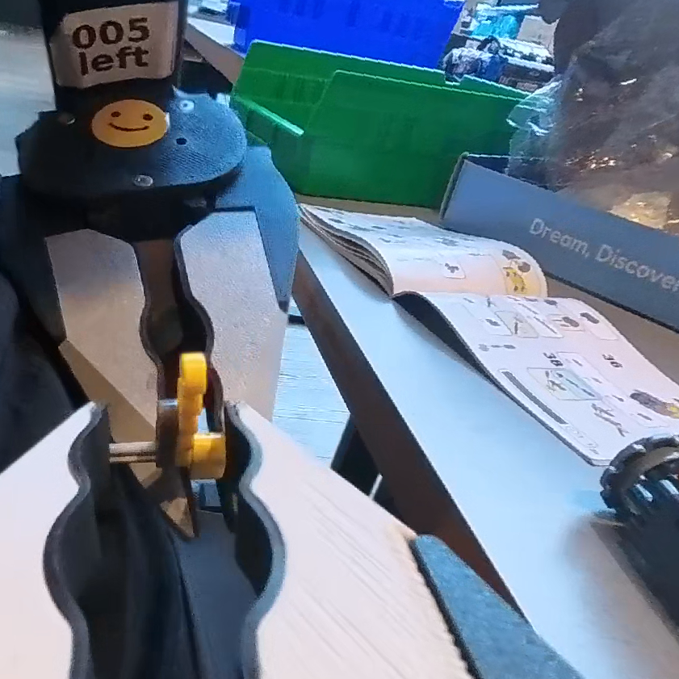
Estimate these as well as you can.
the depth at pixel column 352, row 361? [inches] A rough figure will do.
It's about 15 inches away.

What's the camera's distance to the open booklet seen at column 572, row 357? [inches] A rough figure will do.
Estimated at 17 inches.

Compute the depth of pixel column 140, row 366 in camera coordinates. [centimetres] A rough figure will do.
The camera is 16 centimetres from pixel column 140, row 366.

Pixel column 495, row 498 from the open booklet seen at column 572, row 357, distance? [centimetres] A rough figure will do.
Roughly 17 centimetres.

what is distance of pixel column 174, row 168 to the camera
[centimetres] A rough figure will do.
21 centimetres.

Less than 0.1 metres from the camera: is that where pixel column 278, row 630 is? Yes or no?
Yes

